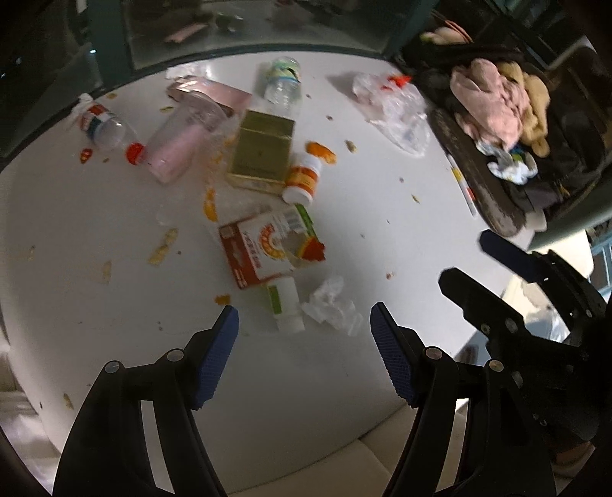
Please determine how far apart the surface at (173, 328) and the small white tube at pixel (285, 304) are. Answer "N/A" if you can't see it.

0.139 meters.

Where in the image can you see the pink cup? Answer "N/A" if you can't see it.

(179, 143)

what is distance of the green box to the camera
Answer "N/A" if you can't see it.

0.292 meters.

Depth reading at the surface at (446, 262)?

0.367 meters.

For this image, determine the depth of the orange pill bottle. Answer "N/A" if you can't see it.

0.297 meters.

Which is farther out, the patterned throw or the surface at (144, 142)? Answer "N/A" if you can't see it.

N/A

How far away does the surface at (425, 335) sit from the point where this was shot?

0.313 meters.

